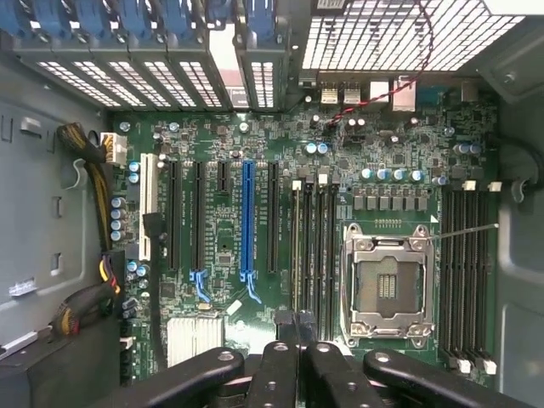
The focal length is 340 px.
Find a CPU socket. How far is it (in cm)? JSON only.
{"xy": [386, 271], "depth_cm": 27.6}
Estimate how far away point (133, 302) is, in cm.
27.9
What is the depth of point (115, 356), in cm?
25.3
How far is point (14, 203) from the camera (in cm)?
18.7
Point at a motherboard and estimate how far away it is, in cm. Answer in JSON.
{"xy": [295, 212], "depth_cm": 27.8}
